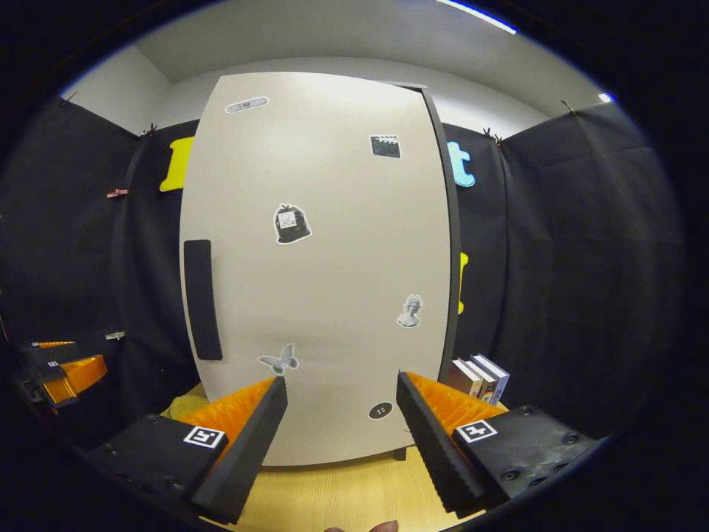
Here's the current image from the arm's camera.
### Camera-to-black handle at column 204, row 300 range? In cm, please. Roughly is fine. Answer in a sentence.
From where the picture was taken, the black handle at column 204, row 300 is about 23 cm away.

### What is the distance between the camera and pixel column 306, row 334? In cm, please. Roughly is fine. Answer in a sentence.
From where the picture was taken, pixel column 306, row 334 is about 27 cm away.

### between pixel column 504, row 327 and pixel column 482, row 391 which is further from camera
Answer in a sentence.
Comparing pixel column 482, row 391 and pixel column 504, row 327, the more distant object is pixel column 504, row 327.

### which one closer to camera, pixel column 137, row 239 or pixel column 368, row 107? Answer in a sentence.
Checking pixel column 137, row 239 against pixel column 368, row 107, the one with less depth is pixel column 368, row 107.

### depth from camera for pixel column 319, row 194
In cm, please. Roughly is fine. Answer in a sentence.
Pixel column 319, row 194 has a depth from the camera of 27 cm.

### How far back from the lens is pixel column 162, row 142? In cm, please. Roughly is fine. Answer in a sentence.
The distance from the camera to pixel column 162, row 142 is 66 cm.

